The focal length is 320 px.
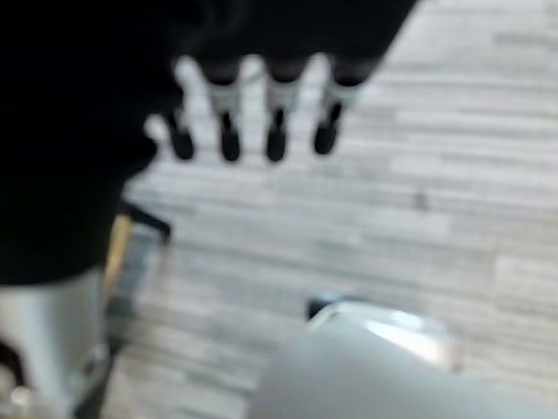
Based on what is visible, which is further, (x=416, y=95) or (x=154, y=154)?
(x=416, y=95)

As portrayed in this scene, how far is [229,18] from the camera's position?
0.076 meters

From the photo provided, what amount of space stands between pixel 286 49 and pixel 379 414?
0.119 m

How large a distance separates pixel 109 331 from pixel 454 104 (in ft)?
2.519

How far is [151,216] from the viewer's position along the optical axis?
57.5 cm

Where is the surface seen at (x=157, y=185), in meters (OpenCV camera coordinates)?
(-0.259, -0.052, 0.680)

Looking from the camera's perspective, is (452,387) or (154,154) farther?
(452,387)

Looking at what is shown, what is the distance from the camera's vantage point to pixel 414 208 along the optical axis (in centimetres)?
57.7

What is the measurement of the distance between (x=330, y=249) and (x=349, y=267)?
0.145 feet

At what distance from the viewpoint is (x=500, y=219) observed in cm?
54.9

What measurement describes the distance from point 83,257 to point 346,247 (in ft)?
1.734

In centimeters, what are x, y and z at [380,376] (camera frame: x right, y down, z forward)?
(3.9, 6.4, 12.7)

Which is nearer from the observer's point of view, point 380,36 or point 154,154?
point 154,154

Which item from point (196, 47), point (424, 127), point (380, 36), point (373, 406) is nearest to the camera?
point (196, 47)

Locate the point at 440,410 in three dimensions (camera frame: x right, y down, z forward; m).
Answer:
(0.054, 0.067, 0.111)

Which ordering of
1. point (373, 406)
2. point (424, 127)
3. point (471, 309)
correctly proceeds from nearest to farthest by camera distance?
point (373, 406)
point (471, 309)
point (424, 127)

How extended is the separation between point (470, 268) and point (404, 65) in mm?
401

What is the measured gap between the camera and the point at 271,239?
60.4 cm

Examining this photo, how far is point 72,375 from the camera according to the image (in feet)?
0.341

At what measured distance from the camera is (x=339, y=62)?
9.6cm

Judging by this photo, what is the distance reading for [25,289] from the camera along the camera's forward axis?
7.6 centimetres

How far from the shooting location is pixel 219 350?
0.563 m

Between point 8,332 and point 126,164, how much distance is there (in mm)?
61
